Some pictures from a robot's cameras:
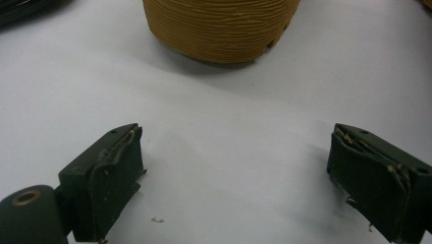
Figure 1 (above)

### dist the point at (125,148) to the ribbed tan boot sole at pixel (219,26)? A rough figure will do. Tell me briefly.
Straight line: 3 in.

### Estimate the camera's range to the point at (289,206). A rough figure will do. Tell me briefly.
Roughly 4 in.

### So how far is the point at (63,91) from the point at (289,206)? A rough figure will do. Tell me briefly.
5 in

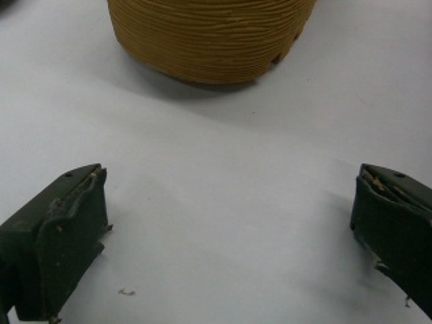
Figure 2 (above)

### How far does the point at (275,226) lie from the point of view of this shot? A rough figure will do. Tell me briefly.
About 4 in.

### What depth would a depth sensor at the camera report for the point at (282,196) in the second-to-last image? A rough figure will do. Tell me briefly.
Around 4 in.

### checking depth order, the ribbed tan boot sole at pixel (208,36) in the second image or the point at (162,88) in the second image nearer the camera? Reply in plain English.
Looks like the ribbed tan boot sole at pixel (208,36) in the second image.

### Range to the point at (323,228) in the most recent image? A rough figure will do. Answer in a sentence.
It's about 4 in away.

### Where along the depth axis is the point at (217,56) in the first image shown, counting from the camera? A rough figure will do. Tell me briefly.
Estimated at 5 in.

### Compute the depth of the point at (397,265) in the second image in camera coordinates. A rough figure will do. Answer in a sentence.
I'd estimate 3 in.

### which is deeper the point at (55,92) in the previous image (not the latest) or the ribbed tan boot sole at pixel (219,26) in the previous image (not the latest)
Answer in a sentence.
The more distant is the point at (55,92) in the previous image (not the latest).

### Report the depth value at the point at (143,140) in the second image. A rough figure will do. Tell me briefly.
Maybe 5 in.

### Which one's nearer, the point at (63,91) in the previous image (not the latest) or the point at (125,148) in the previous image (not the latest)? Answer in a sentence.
The closer one is the point at (125,148) in the previous image (not the latest).

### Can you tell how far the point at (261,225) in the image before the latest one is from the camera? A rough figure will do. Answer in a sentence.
The camera is 4 in from the point at (261,225) in the image before the latest one.

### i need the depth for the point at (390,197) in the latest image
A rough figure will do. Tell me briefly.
Around 3 in.

